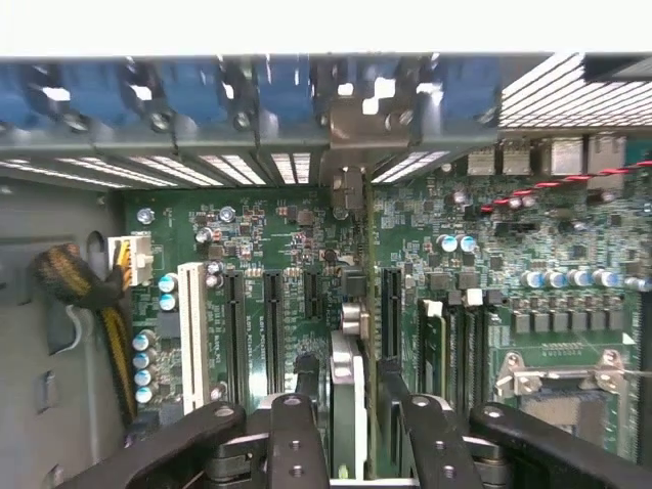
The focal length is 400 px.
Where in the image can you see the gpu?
[346,409]

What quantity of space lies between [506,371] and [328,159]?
0.550ft

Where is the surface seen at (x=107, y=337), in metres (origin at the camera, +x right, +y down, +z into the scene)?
(-0.105, 0.045, 0.192)

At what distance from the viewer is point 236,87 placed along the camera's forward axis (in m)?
0.095

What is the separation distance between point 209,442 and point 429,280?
0.488ft

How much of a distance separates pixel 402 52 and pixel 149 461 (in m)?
0.089

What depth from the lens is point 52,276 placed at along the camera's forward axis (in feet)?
0.455

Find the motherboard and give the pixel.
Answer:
[255,256]

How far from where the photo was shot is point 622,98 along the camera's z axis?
13.8 cm

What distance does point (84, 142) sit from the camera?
0.099 meters

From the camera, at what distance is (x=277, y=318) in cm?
20.9

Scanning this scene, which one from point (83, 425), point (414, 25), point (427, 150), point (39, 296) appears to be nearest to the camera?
point (414, 25)

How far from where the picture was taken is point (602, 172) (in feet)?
0.535

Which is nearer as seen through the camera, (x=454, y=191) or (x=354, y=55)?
(x=354, y=55)

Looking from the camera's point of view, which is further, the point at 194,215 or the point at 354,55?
the point at 194,215

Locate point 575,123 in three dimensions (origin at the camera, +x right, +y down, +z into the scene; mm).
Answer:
(107, -52, 171)

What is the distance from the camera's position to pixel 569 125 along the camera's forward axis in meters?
0.173

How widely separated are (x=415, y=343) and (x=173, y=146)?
0.532 feet

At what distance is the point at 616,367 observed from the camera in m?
0.220
